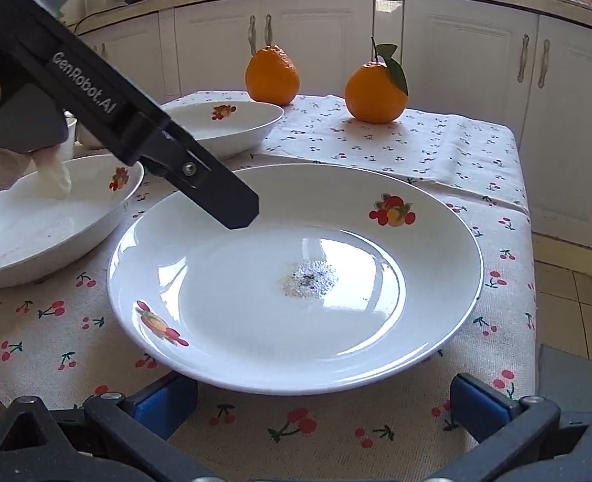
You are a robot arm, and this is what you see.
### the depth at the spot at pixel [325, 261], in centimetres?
Close to 21.4 centimetres.

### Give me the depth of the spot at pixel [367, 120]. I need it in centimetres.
That's 47.6 centimetres.

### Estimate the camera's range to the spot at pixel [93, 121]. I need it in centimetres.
Around 10.6 centimetres.

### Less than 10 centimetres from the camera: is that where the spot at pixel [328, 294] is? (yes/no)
no

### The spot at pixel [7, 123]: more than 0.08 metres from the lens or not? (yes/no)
yes

